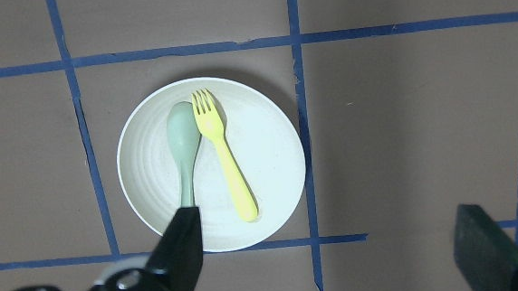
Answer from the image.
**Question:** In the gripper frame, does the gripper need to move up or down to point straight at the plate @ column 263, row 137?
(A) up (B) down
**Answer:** (B)

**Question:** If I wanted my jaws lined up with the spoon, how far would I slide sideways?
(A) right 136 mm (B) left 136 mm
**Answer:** (B)

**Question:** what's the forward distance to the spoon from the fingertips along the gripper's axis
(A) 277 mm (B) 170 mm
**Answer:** (A)

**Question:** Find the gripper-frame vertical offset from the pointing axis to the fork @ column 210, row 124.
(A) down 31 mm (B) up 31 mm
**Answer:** (A)

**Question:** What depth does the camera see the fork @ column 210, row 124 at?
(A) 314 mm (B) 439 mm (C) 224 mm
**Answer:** (B)

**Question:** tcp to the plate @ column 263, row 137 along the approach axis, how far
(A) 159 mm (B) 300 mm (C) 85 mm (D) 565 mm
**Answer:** (B)

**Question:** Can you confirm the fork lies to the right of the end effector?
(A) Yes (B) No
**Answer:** (B)

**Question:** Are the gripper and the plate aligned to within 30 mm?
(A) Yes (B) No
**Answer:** (B)

